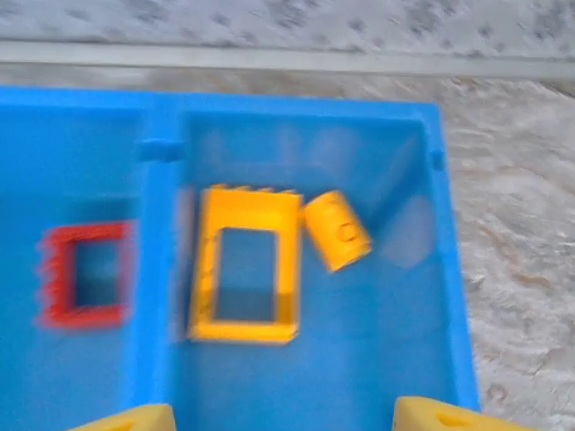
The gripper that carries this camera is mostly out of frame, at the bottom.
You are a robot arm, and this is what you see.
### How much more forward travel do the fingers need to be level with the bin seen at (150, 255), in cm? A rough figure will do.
13 cm

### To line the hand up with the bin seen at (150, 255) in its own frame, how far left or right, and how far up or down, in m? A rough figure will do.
Left: 0.06 m, down: 0.03 m

